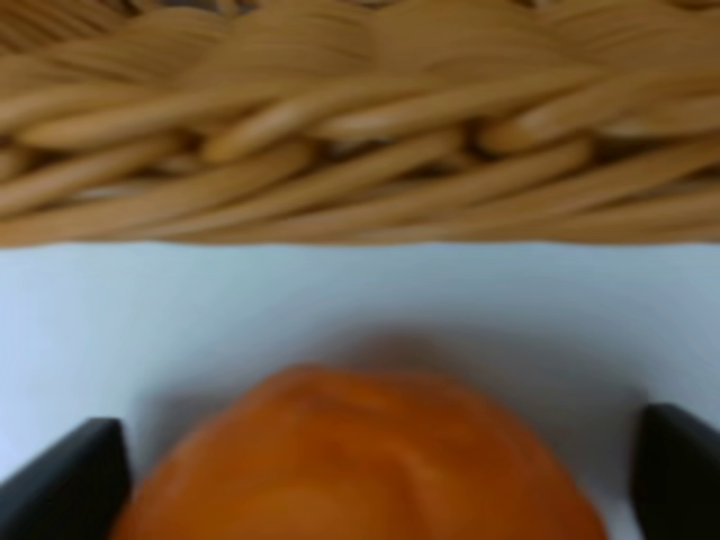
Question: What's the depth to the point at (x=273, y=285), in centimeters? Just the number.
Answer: 12.7

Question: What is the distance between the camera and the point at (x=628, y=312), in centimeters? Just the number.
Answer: 12.9

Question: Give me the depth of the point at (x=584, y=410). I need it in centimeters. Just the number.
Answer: 12.7

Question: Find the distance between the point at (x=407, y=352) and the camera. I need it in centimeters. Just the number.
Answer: 12.7

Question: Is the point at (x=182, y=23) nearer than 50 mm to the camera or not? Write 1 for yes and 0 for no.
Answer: 0

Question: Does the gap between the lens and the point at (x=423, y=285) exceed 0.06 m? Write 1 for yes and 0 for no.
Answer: 1

